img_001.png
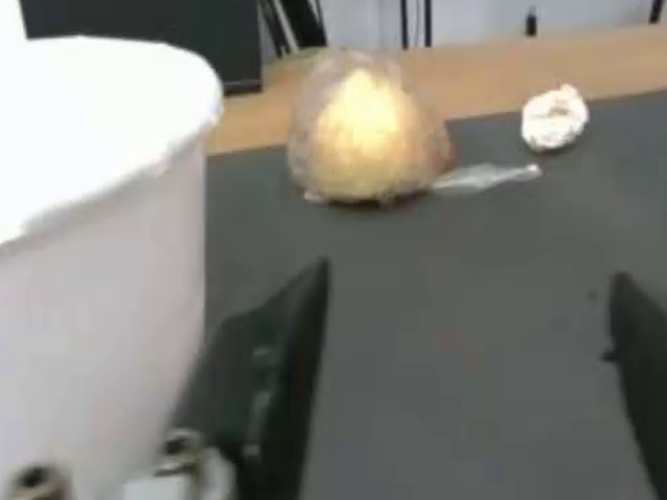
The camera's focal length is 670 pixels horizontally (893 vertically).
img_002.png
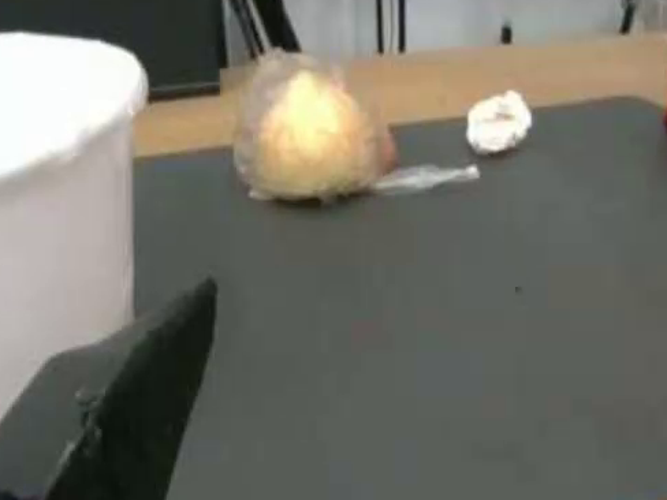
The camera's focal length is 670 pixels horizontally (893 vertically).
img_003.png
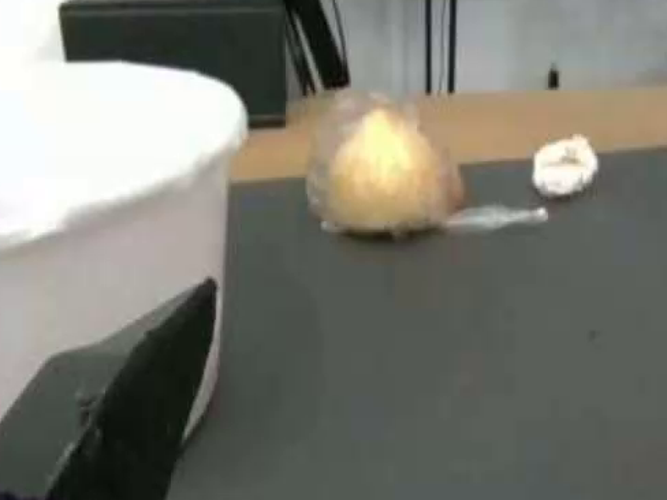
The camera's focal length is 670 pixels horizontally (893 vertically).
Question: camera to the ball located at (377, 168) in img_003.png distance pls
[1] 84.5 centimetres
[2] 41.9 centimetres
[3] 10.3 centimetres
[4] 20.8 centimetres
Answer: 2

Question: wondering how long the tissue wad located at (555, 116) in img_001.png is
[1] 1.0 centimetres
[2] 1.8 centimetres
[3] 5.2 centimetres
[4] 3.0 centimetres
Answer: 3

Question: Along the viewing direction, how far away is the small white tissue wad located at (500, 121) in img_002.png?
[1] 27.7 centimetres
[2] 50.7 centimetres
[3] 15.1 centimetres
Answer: 2

